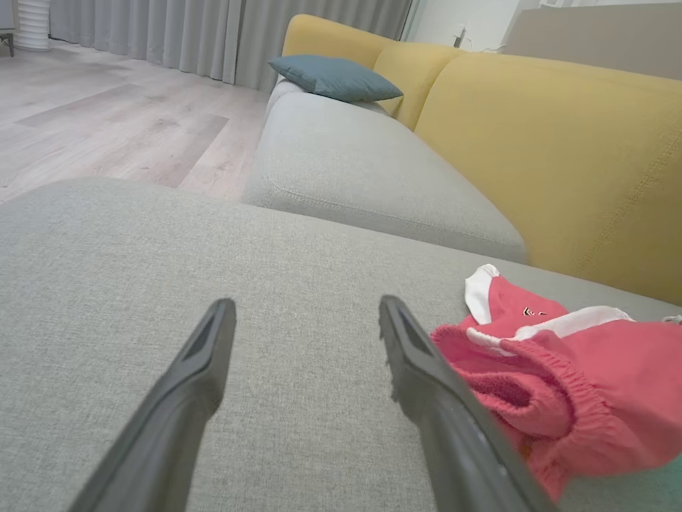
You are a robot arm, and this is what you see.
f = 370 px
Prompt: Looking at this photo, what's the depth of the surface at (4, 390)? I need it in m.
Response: approximately 0.166 meters

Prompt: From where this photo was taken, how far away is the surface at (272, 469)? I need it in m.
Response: approximately 0.178 meters

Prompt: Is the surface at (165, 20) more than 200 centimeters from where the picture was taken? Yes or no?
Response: yes

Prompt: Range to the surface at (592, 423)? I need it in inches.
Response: approximately 6.9 inches

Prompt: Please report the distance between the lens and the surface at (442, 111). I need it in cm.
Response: approximately 140.3 centimeters

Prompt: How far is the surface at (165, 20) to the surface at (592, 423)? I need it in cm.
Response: approximately 397.8 centimeters

